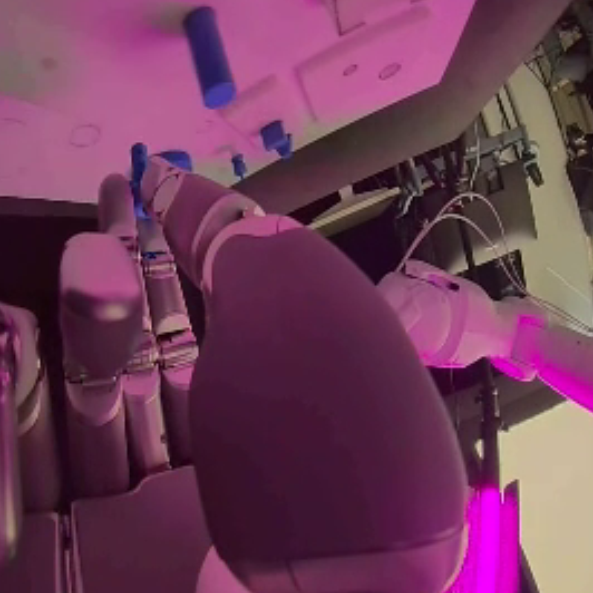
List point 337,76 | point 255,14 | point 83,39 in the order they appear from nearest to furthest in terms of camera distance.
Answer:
point 83,39
point 255,14
point 337,76

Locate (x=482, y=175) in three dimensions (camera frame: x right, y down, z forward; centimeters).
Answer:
(99.7, -48.6, 141.5)

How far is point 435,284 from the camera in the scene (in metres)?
0.400

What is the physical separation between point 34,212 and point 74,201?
4.0cm

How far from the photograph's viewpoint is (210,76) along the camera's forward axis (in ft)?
0.362

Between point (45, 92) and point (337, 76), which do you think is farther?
point (337, 76)

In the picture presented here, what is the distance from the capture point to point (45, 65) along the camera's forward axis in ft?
0.301

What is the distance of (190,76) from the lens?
16.0 cm

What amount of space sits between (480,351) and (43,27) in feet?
1.783

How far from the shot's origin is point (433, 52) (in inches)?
9.80

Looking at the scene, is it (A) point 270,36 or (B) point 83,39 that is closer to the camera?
(B) point 83,39

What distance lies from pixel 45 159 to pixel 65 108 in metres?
0.051

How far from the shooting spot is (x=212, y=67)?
111 millimetres

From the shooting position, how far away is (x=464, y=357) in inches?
16.35

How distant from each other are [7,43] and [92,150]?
0.108 metres

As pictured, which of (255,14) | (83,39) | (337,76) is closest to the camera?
(83,39)

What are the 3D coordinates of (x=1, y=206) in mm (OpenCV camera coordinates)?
(-231, -59, 158)

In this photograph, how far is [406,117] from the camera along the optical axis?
41.6 centimetres

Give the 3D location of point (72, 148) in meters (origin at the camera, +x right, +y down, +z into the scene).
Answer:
(-0.150, -0.084, 0.158)

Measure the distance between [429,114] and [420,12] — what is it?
29.8 centimetres

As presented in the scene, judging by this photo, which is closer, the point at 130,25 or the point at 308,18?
the point at 130,25

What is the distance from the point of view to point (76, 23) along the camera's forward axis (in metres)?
0.085

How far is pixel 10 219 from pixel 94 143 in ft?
0.345
